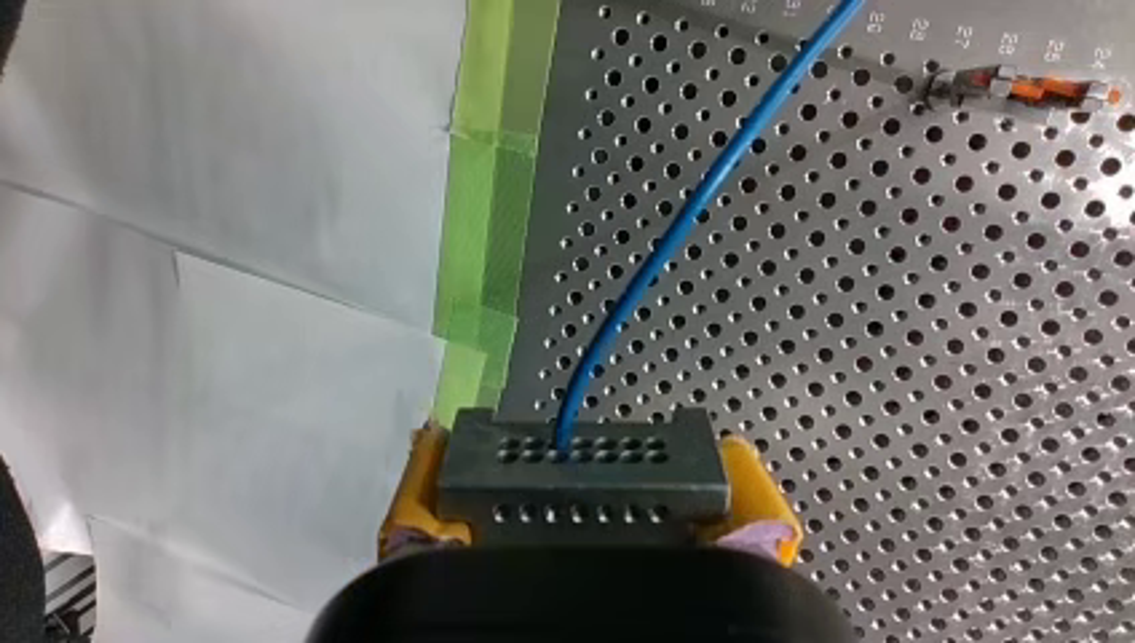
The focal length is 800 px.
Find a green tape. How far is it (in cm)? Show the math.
Location: (477, 349)
Edges: (449, 206), (526, 216)
Span in the image = √((526 - 449)² + (216 - 206)²) = 78 px
Physical span ≈ 4.5 cm
Depth = focal length · physical span / span in the image = 800 · 4.5 / 78 = 46.2 cm
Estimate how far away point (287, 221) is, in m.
0.494
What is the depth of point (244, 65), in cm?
47.0
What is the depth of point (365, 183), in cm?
47.2
